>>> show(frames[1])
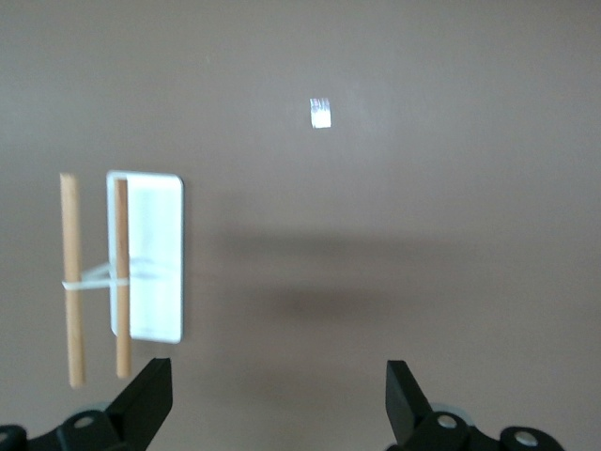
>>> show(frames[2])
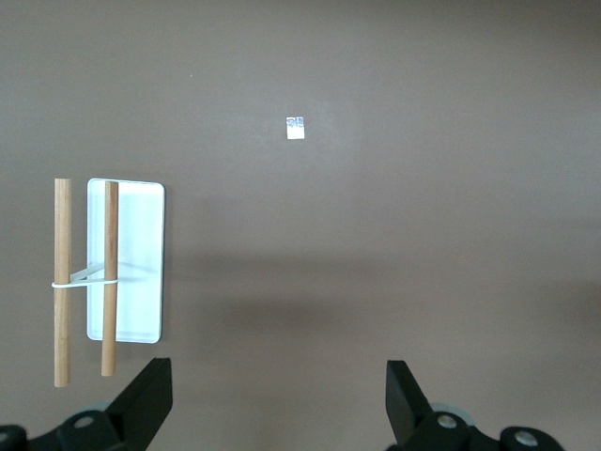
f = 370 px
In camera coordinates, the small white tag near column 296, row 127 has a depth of 517 mm.
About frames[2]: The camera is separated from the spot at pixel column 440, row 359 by 571 mm.
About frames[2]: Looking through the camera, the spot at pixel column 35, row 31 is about 488 mm away.
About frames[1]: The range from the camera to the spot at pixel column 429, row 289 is 484 mm.
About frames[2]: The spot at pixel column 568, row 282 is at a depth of 564 mm.
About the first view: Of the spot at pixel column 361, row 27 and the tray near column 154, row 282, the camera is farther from the tray near column 154, row 282.
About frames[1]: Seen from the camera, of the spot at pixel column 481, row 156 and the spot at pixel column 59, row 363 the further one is the spot at pixel column 59, row 363.
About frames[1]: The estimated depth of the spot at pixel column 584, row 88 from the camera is 425 mm.
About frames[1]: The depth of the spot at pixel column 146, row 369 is 137 mm.
